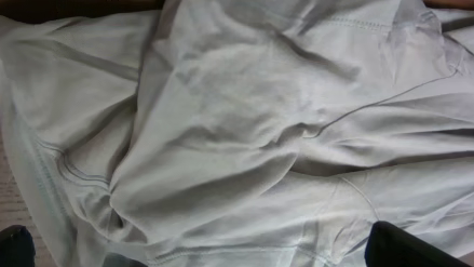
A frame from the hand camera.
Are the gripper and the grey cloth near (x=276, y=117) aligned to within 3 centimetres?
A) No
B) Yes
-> A) No
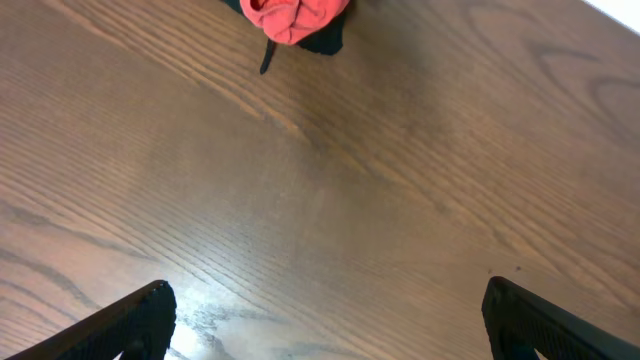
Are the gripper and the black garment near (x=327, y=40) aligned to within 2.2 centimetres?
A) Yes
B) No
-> B) No
